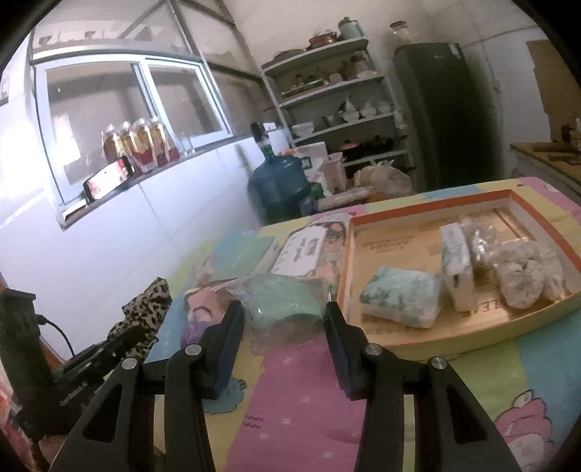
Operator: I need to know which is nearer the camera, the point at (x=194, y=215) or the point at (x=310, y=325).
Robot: the point at (x=310, y=325)
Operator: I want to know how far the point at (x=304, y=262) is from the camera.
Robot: 23.3 centimeters
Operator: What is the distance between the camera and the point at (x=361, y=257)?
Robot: 29.1 centimeters
